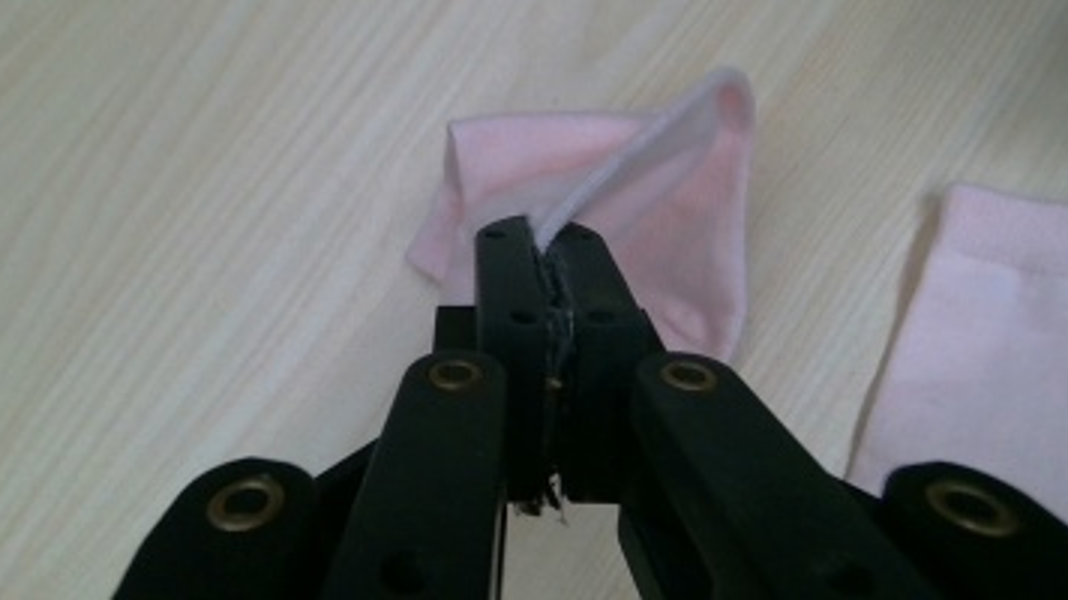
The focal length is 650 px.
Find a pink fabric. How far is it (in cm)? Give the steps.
Position in the image: (568, 154)
Opposite edges: (447, 156), (743, 218)
Span in the image = √((743 − 447)² + (218 − 156)²) = 302 px
Real span ≈ 8.3 cm
Distance = focal length × real span / span in the image = 650 × 8.3 / 302 = 17.9 cm
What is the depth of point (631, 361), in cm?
8.0
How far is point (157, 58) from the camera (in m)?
0.23
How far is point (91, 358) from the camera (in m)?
0.21
